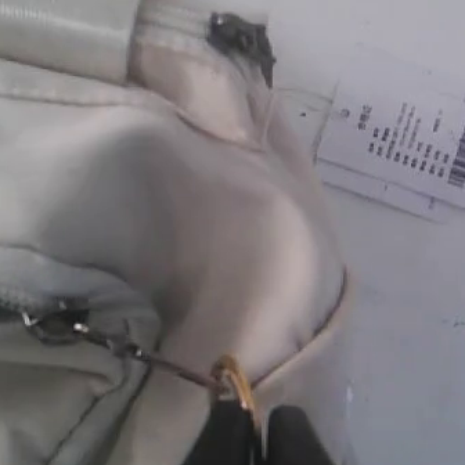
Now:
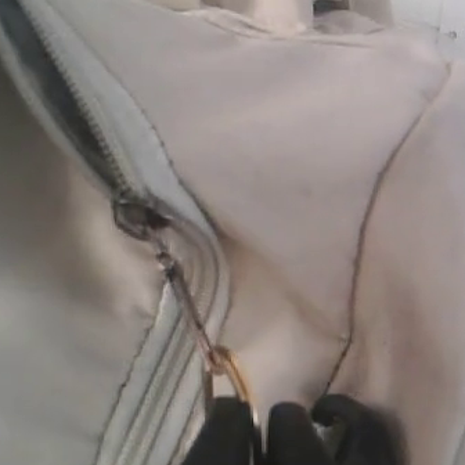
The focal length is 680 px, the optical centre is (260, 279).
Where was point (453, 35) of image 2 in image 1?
[345, 113]
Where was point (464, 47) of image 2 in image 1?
[354, 129]
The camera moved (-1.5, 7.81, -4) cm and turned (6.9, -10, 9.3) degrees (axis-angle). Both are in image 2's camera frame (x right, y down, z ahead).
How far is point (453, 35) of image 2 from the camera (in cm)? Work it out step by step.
Match in image 1: (345, 113)
Lens distortion: small
With the camera's turn undone = (345, 113) rotated by (-6.9, 10, -9.3) degrees = (443, 172)
Disparity in y = 172 - 35 = 137 px
Pixels from centre = 172 - 279 = -107 px
Depth = (focal length · move down - pixels from centre · move ahead) / disparity = (680 · 7.81 - (-107) · (-4)) / 137 = (5310.8 - 428) / 137 = 4882.8 / 137 = 35.6 cm
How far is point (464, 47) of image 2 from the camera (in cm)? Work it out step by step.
Match in image 1: (354, 129)
Lens distortion: small
With the camera's turn undone = (354, 129) rotated by (-6.9, 10, -9.3) degrees = (456, 186)
Disparity in y = 186 - 47 = 139 px
Pixels from centre = 186 - 279 = -93 px
Depth = (focal length · move down - pixels from centre · move ahead) / disparity = (680 · 7.81 - (-93) · (-4)) / 139 = (5310.8 - 372) / 139 = 4938.8 / 139 = 35.5 cm
